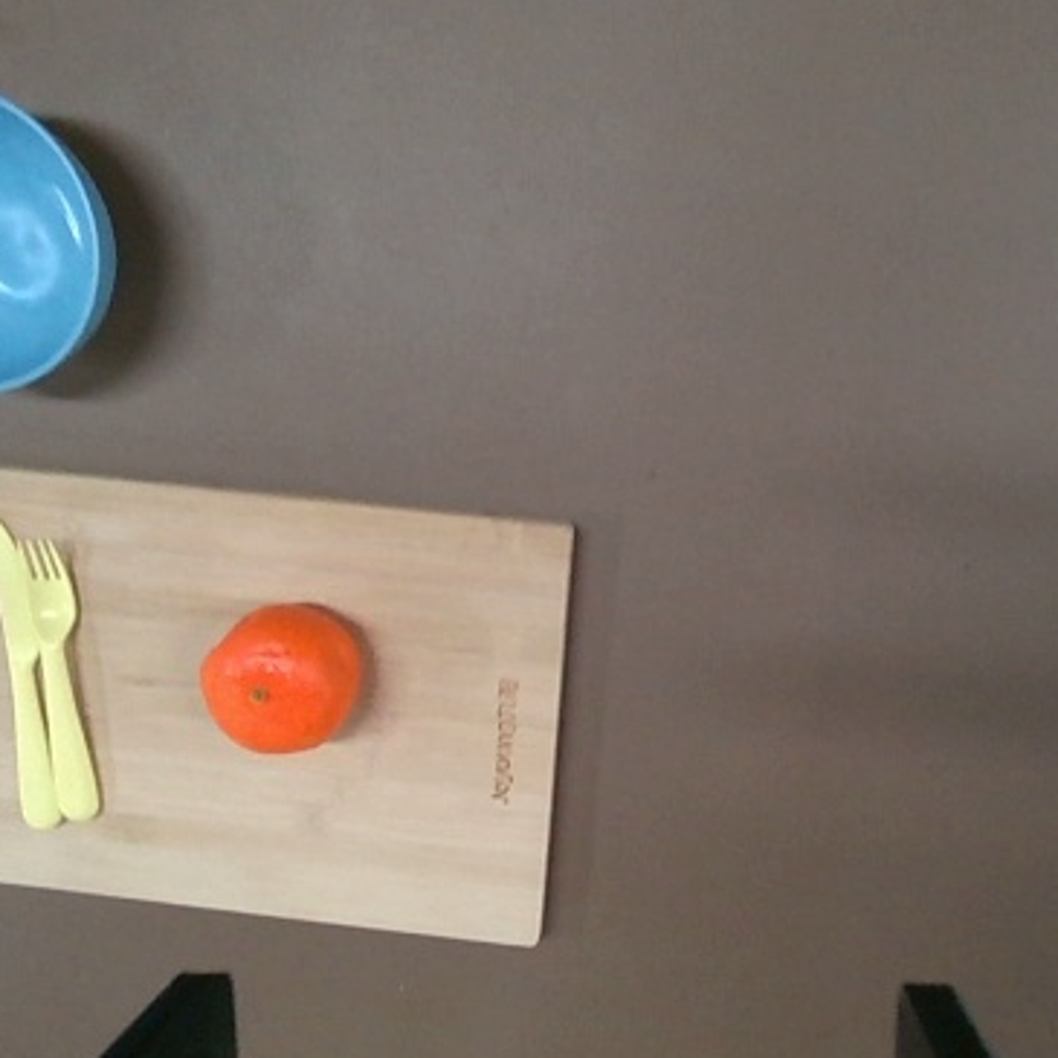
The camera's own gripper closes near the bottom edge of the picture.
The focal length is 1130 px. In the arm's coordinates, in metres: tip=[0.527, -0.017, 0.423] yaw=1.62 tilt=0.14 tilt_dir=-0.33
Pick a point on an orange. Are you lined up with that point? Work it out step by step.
Orange: at (285, 673)
Where the gripper would land: (660, 561)
Offset right in the picture: about -0.178 m
Offset up in the picture: about -0.041 m
Picture right, in the arm's axes = (cos(yaw), sin(yaw)) = (cos(1.62), sin(1.62)) = (-0.049, 0.999)
Picture up, in the arm's axes = (-sin(yaw), cos(yaw)) = (-0.999, -0.049)
Move = offset right * picture right + offset up * picture up = -0.178 * (-0.049, 0.999) + (-0.041) * (-0.999, -0.049) = (0.050, -0.176) m
Target = tip + move = (0.527, -0.017) + (0.050, -0.176) = (0.577, -0.193) m
Distance to move = sqrt(0.050^2 + (-0.176)^2) = 0.183 m
Lined up (within 0.02 m)? 0.183 >= 0.02, so no
